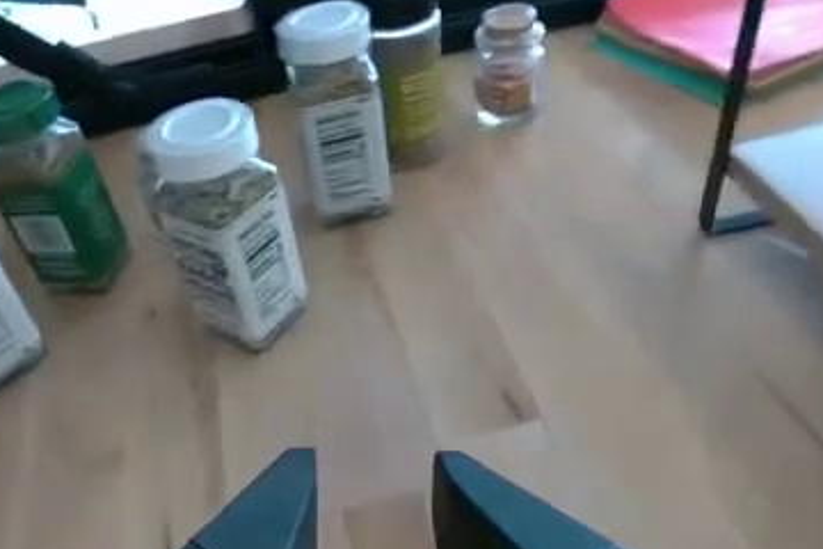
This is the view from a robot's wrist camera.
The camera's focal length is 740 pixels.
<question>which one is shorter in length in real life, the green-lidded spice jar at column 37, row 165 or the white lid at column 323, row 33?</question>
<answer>the white lid</answer>
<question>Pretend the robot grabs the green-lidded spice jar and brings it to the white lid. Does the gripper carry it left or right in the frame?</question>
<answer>right</answer>
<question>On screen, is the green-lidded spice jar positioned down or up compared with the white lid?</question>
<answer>down</answer>
